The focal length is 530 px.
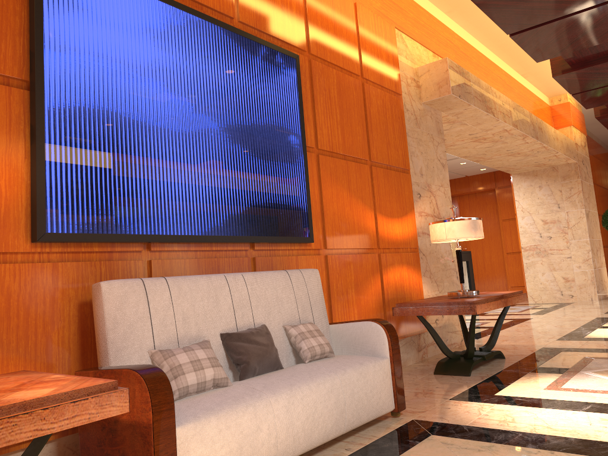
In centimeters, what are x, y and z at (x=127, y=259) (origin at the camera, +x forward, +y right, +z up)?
(275, -92, -27)

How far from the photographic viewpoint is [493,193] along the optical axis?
13.2 meters

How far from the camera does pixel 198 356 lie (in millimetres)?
2423

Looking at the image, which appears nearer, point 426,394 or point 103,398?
point 103,398

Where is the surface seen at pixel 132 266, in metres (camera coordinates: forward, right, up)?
(2.74, -0.89, -0.31)

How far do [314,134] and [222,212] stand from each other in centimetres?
131

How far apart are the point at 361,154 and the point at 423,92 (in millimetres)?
1735

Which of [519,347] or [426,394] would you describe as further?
[519,347]

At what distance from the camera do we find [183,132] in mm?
3065

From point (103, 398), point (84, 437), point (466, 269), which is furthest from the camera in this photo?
point (466, 269)

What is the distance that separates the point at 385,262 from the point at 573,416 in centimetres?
208

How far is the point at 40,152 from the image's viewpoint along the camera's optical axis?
2.39 meters

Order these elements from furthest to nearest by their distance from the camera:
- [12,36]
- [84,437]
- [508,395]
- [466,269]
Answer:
1. [466,269]
2. [508,395]
3. [12,36]
4. [84,437]

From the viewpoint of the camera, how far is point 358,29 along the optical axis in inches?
196

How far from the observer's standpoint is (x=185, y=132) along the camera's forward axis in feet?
10.1

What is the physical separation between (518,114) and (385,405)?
5.91 m

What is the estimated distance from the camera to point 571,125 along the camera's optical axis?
1060 cm

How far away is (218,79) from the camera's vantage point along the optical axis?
3351 mm

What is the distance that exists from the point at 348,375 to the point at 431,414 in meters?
0.74

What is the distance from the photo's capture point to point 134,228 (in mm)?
2719

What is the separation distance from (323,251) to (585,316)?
557 cm

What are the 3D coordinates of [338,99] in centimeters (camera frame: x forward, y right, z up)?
(452, 29, 92)
